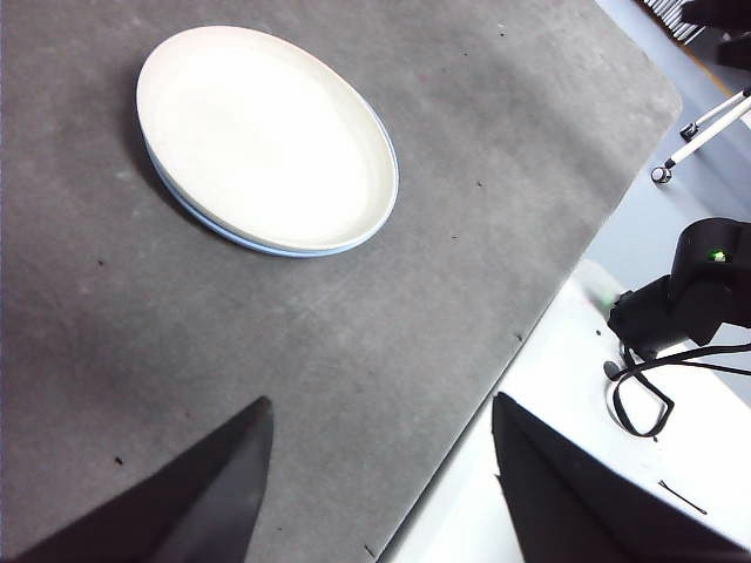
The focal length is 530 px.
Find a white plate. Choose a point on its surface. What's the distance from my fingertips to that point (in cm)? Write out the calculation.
Where the fingertips would meet: pixel (388, 410), depth ~ 12.3 cm
White plate: pixel (266, 143), depth ~ 43.6 cm
Forward = object depth - fingertip depth = 43.6 - 12.3 = 31.3 cm
Right of the fingertips ~ -9.7 cm
Down from the fingertips ~ -14.3 cm
Total distance = sqrt(forward**2 + right**2 + down**2) = sqrt(31.3**2 + (-9.7)**2 + (-14.3)**2) = 35.8 cm
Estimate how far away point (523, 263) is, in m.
0.518
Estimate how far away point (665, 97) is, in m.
0.819
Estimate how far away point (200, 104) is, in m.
0.420
